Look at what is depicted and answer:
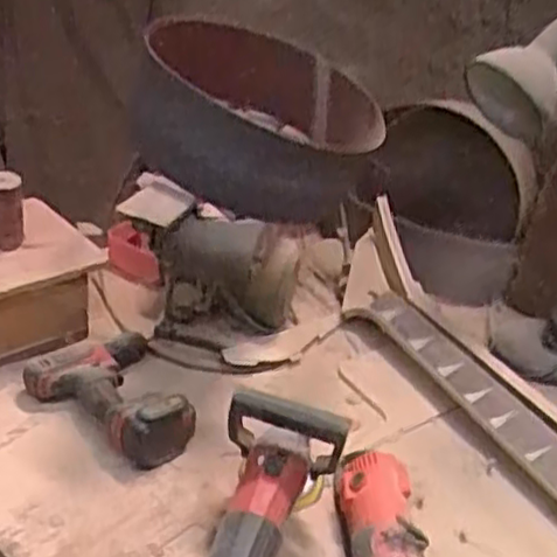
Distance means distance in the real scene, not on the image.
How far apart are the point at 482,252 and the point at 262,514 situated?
605 millimetres

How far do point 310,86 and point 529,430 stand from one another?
0.50 m

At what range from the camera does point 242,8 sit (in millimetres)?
1415

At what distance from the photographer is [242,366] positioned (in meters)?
1.09

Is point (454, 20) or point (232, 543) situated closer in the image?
point (232, 543)

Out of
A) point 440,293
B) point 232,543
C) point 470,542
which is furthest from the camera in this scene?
point 440,293

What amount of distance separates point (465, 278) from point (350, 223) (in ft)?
0.62

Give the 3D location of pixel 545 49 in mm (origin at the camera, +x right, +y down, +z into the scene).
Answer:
(308, -258, 1031)

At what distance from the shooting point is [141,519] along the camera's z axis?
842 millimetres

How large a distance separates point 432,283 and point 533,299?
171 millimetres

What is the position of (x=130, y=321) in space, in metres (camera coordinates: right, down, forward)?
(-0.224, 0.067, 1.204)

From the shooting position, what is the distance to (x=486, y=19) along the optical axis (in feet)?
4.25

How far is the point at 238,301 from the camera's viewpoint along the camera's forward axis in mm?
1104

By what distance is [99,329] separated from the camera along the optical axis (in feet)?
3.93

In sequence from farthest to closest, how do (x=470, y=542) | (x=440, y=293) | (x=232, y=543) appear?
(x=440, y=293)
(x=470, y=542)
(x=232, y=543)

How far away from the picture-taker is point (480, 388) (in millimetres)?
1028

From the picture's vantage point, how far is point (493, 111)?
3.567ft

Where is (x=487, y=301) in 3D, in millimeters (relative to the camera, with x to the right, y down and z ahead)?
(322, 43, 1295)

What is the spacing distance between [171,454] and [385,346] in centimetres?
39.3

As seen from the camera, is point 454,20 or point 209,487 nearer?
point 209,487

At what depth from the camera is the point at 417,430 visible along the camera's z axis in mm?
1022

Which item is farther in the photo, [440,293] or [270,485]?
[440,293]

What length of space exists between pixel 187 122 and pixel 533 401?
0.55 m
